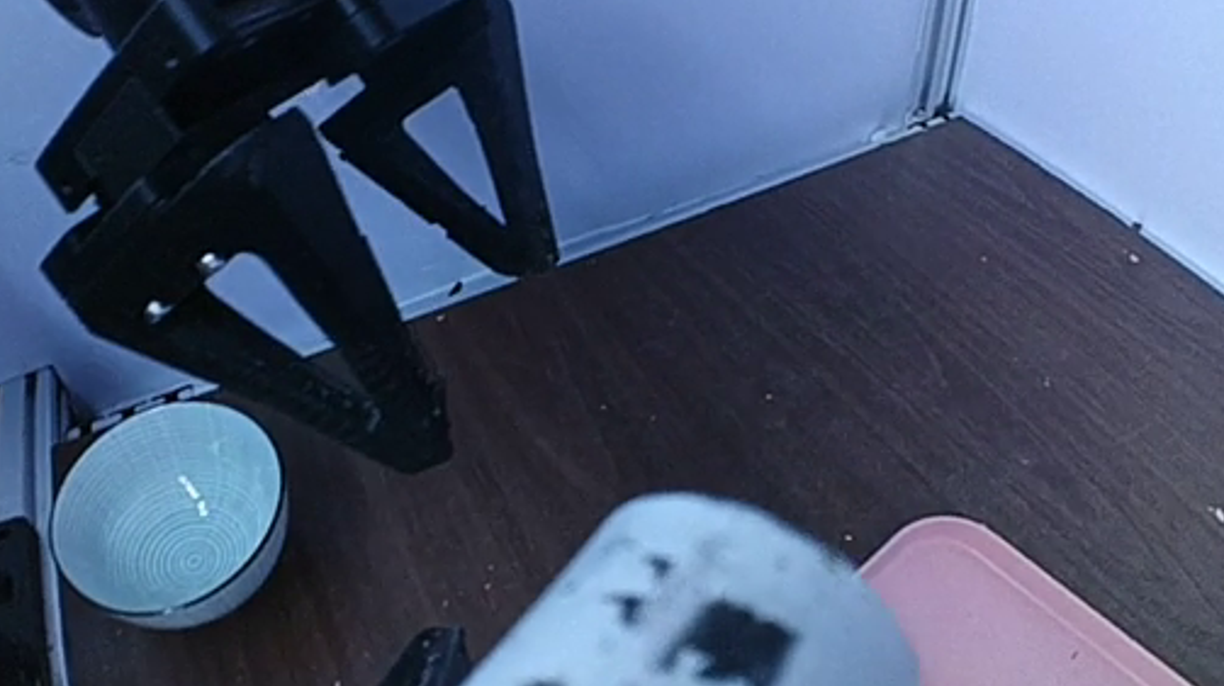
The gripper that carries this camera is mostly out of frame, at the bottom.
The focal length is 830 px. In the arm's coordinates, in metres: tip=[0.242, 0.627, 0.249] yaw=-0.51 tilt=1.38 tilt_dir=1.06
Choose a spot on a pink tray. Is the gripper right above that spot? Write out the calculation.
Pink tray: at (1008, 643)
Going straight down, the gripper lands: below the picture
Error right in the picture: about 0.164 m
Error up in the picture: about 0.094 m
Picture right, in the arm's axes = (cos(yaw), sin(yaw)) = (cos(-0.51), sin(-0.51)) = (0.873, -0.488)
Picture up, in the arm's axes = (-sin(yaw), cos(yaw)) = (0.488, 0.873)
Move = error right * picture right + error up * picture up = 0.164 * (0.873, -0.488) + 0.094 * (0.488, 0.873) = (0.189, 0.002) m
Goal = tip + move = (0.242, 0.627) + (0.189, 0.002) = (0.431, 0.629) m
Distance to move = sqrt(0.189^2 + 0.002^2) = 0.189 m
Lined up (within 0.02 m)? 0.189 >= 0.02, so no
